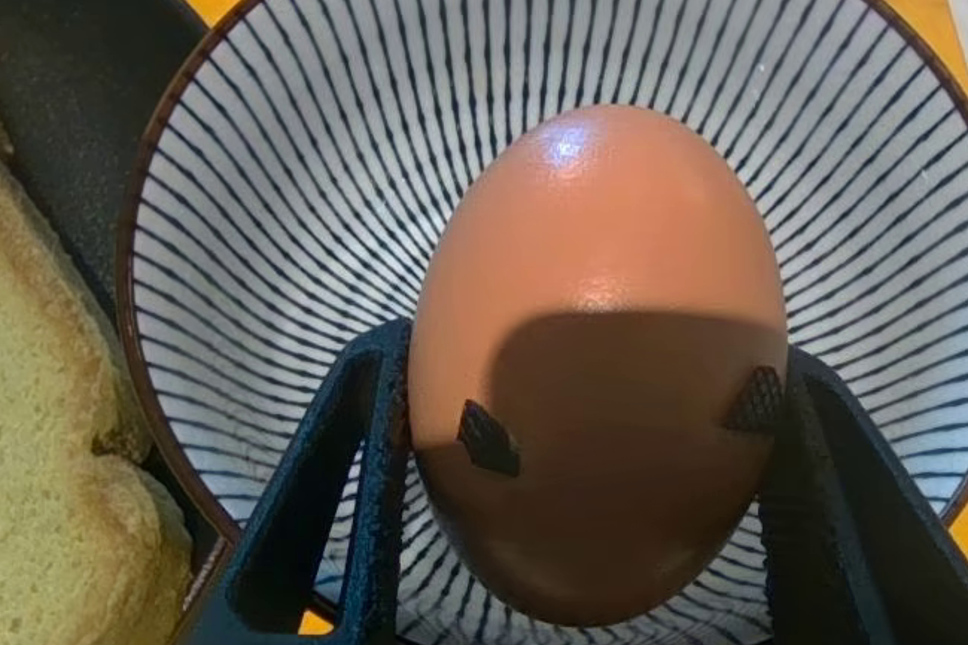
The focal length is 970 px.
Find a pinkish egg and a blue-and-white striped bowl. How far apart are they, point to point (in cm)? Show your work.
Pinkish egg: at (597, 321), depth: about 9.4 cm
Blue-and-white striped bowl: at (279, 172), depth: about 14.9 cm
Difference across the image: about 5.2 cm
Depth difference = 14.9 - 9.4 = 5.5 cm
Distance = sqrt(difference across the image^2 + depth difference^2) = sqrt(5.2^2 + 5.5^2) = 7.6 cm
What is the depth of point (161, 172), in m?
0.129
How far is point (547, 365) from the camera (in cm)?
9.7
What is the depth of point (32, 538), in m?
0.144
